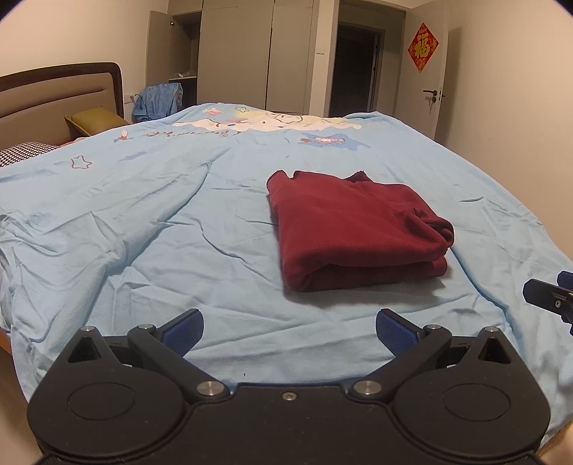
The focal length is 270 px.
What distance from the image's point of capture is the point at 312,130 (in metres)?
1.106

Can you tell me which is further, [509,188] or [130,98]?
[130,98]

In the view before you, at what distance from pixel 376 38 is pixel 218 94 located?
2764 mm

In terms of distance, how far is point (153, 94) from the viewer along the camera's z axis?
2161 millimetres

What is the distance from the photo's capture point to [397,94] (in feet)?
8.382

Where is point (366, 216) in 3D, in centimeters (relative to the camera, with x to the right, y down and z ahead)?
(9.1, -3.3, 31.3)

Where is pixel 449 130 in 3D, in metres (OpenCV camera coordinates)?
(1.601, -1.152, 2.175)

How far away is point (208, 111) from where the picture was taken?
1.463 m

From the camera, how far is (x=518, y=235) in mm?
414

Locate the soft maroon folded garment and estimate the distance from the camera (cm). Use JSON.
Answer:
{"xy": [353, 229], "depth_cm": 27.9}

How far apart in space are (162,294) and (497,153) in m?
2.309

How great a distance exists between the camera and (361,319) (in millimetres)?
240

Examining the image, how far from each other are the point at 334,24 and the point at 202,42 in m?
1.492

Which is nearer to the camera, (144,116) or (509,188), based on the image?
(509,188)

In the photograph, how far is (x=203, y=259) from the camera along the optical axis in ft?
0.981

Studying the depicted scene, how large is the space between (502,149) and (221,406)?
2.300m

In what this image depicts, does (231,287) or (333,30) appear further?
(333,30)

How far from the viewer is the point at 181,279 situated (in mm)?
272
